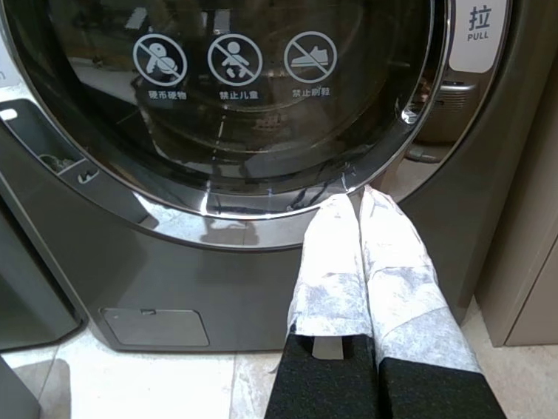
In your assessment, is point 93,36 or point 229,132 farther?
point 229,132

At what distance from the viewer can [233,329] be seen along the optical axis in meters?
0.81

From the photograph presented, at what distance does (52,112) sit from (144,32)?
0.14 metres

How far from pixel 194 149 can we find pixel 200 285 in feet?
0.80

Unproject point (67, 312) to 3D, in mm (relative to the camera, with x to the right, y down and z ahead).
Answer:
(-375, 183, 885)

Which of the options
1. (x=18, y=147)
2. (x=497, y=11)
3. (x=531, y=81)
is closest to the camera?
(x=497, y=11)

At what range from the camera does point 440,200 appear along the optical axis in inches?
24.23

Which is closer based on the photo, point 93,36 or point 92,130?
point 93,36

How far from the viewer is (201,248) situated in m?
0.67

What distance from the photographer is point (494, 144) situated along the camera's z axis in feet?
1.84

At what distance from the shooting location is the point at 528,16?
46.2 cm

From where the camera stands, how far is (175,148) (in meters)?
0.58

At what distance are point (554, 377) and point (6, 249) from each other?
3.016 feet

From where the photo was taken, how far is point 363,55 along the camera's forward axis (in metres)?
0.50

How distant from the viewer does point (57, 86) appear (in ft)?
1.70

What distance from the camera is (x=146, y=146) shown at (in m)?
0.58

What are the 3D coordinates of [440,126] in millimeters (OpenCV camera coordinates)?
(181, -94, 532)

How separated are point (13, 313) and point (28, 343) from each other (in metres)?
0.08

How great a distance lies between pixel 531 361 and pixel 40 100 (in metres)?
0.84

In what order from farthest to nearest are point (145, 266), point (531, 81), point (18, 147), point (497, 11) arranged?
point (145, 266)
point (18, 147)
point (531, 81)
point (497, 11)

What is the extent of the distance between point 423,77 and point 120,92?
0.32 m

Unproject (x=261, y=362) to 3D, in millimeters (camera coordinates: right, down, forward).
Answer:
(-31, 275, 865)

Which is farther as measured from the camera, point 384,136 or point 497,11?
point 384,136
